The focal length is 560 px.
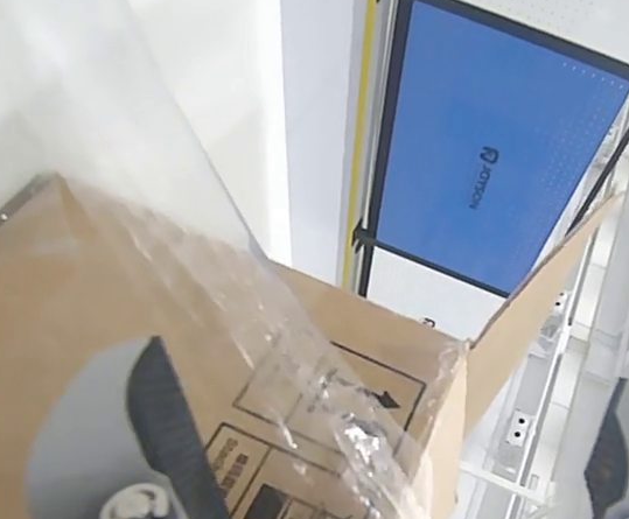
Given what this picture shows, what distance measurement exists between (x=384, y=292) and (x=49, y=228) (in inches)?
136.74

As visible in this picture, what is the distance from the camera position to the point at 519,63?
2.250 meters

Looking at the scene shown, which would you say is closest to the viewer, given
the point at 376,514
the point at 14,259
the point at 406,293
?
the point at 376,514

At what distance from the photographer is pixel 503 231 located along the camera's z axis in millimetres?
2815

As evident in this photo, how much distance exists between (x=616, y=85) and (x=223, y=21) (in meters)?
2.242

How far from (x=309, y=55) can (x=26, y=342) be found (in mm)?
1955

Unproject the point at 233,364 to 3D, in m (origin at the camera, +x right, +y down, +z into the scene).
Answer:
(-0.024, 0.031, 0.168)

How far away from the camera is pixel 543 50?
2171 millimetres

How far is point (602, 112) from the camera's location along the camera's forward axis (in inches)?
86.70

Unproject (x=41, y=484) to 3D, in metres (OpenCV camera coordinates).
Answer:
(-0.043, 0.035, 0.087)

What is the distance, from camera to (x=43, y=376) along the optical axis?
6.70 inches

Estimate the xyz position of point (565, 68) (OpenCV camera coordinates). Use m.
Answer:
(0.948, -0.727, 2.173)

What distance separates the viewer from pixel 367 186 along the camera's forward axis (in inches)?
124.56

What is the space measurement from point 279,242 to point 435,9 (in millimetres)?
2120

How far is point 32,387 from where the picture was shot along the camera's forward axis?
0.551 feet

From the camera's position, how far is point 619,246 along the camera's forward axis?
6.755 meters

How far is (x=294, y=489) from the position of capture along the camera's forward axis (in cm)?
14.4

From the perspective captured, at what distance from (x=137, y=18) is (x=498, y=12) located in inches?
88.42

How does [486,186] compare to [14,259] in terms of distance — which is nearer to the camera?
[14,259]

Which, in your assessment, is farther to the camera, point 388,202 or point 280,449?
point 388,202

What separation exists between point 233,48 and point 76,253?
0.473ft

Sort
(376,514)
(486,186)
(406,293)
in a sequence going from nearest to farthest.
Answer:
(376,514) → (486,186) → (406,293)

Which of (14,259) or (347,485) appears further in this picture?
(14,259)
